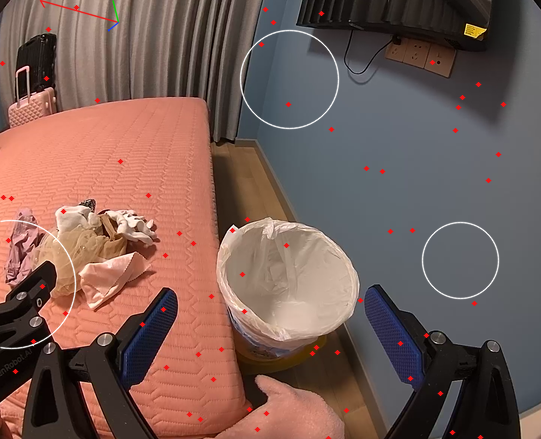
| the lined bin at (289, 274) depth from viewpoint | 19.7in |
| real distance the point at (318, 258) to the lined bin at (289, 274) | 3.2in |
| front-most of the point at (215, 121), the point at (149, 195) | the point at (149, 195) |
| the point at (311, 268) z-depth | 18.7in |
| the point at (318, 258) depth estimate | 18.0in |
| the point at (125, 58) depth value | 41.6in |
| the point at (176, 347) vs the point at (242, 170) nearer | the point at (176, 347) |
